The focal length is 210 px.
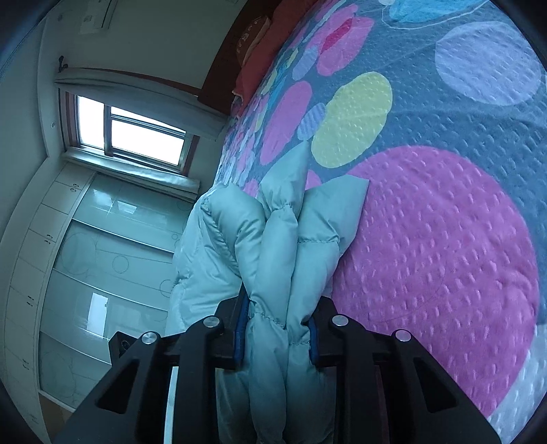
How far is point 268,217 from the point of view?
119 millimetres

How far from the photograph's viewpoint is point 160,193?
2315mm

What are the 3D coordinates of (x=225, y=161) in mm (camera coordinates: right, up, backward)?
(-229, 306, -889)

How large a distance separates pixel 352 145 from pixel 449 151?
7.2 centimetres

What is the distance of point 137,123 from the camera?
1656 millimetres

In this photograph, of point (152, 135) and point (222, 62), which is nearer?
point (222, 62)

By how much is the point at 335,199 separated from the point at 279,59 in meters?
0.79

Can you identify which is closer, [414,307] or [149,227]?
[414,307]

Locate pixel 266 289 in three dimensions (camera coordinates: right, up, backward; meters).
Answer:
(-0.005, -0.026, -0.091)

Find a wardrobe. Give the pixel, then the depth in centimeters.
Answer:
[103, 256], 165.7 centimeters

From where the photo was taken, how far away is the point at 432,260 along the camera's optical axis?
71 millimetres

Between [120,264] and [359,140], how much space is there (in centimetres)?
239.0

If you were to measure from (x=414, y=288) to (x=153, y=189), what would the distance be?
106.98 inches

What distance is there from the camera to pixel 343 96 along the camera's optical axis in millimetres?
151

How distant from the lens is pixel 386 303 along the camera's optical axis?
0.09 meters

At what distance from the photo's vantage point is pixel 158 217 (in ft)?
7.15

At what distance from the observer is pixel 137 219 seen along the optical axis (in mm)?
2029

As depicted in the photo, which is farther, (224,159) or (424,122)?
(224,159)

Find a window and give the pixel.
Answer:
[130, 133]
